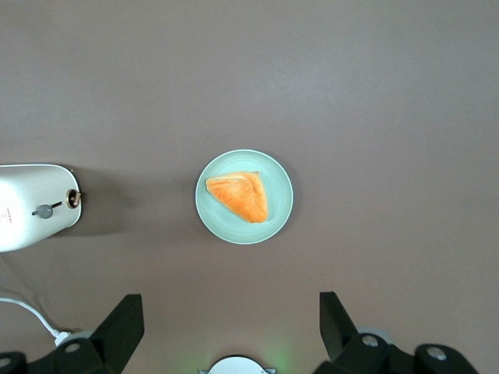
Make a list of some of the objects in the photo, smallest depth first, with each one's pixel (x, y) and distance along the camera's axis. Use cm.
1. white toaster: [37, 202]; 50.5 cm
2. golden brown pastry: [243, 193]; 59.5 cm
3. light green plate: [224, 224]; 63.9 cm

